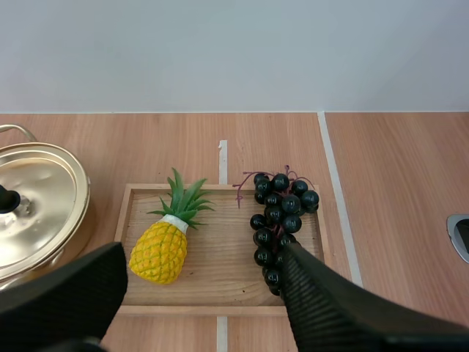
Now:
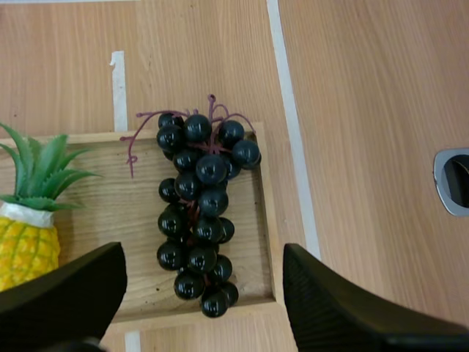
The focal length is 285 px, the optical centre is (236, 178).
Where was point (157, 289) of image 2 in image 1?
[243, 291]
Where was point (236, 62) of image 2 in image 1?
[298, 150]
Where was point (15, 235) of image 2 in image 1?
[172, 232]
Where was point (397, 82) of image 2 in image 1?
[411, 167]
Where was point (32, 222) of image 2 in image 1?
[179, 228]
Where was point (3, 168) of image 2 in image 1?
[152, 202]
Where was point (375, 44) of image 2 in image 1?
[393, 143]
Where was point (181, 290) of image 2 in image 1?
[270, 279]
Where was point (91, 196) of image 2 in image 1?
[203, 224]
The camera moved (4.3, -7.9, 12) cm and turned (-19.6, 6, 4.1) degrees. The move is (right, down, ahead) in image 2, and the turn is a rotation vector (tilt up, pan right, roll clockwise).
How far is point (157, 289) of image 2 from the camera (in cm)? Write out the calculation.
In image 1: (243, 291)
Lens distortion: small
Corrected for the turn = (243, 291) rotated by (19.6, -6, -4.1) degrees = (218, 189)
Parallax in y = 189 − 289 = -100 px
Pixels from centre = 189 − 178 = 11 px
Depth = (focal length × move down − pixels from centre × move ahead) ÷ parallax = (285 × (-7.9) − 11 × 12) ÷ (-100) = (-2251.5 − 132) ÷ (-100) = -2383.5 ÷ (-100) = 23.8 cm
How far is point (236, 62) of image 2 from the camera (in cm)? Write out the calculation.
In image 1: (298, 150)
Lens distortion: small
Corrected for the turn = (298, 150) rotated by (19.6, -6, -4.1) degrees = (266, 41)
Parallax in x = 266 − 236 = 30 px
Pixels from centre = 266 − 236 = 30 px
Depth = (focal length × move right − pixels from centre × move ahead) ÷ parallax = (285 × 4.3 − 30 × 12) ÷ 30 = (1225.5 − 360) ÷ 30 = 865.5 ÷ 30 = 28.9 cm
